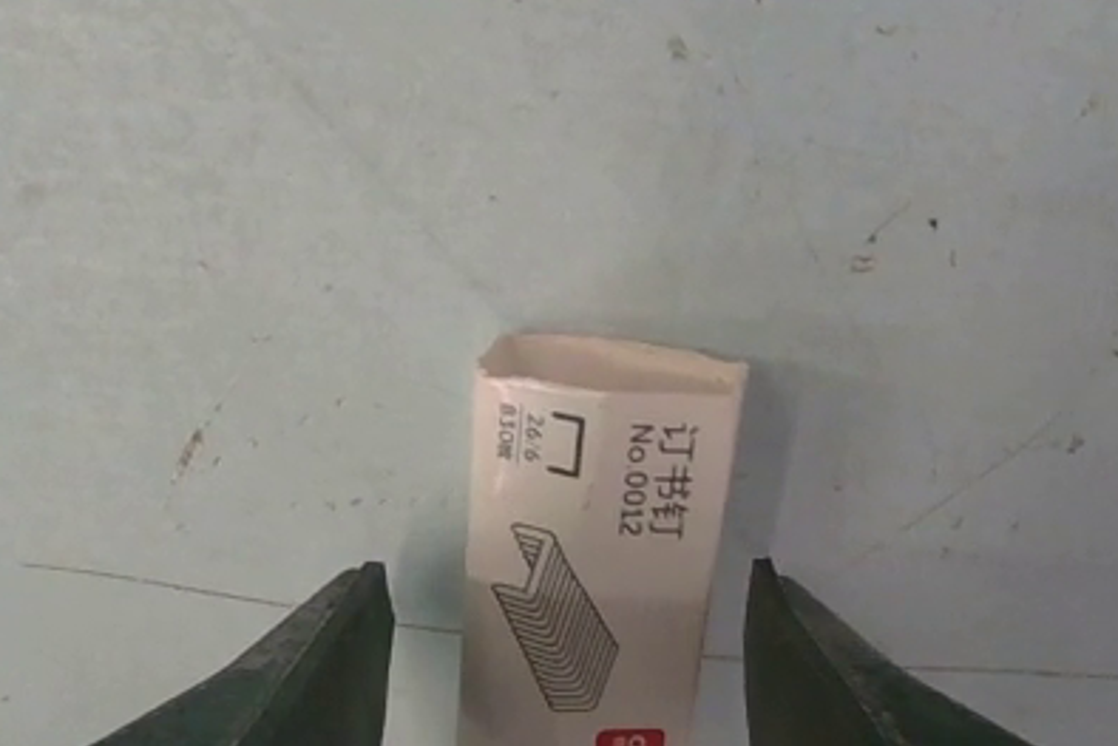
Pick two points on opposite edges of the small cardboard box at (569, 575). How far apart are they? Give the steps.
True size ≈ 2.8 cm
Edge pixels: (467, 561), (709, 596)
Size in the image = √((709 − 467)² + (596 − 561)²) = 245 px
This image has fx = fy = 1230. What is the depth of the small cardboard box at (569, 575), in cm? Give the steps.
Depth = focal length × true size / size in the image = 1230 × 2.8 / 245 = 14.1 cm
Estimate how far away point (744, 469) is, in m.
0.157
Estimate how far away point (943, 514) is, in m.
0.160
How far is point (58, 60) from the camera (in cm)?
13.8
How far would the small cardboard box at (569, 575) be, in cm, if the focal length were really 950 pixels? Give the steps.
Depth = focal length × true size / size in the image = 950 × 2.8 / 245 = 10.9 cm
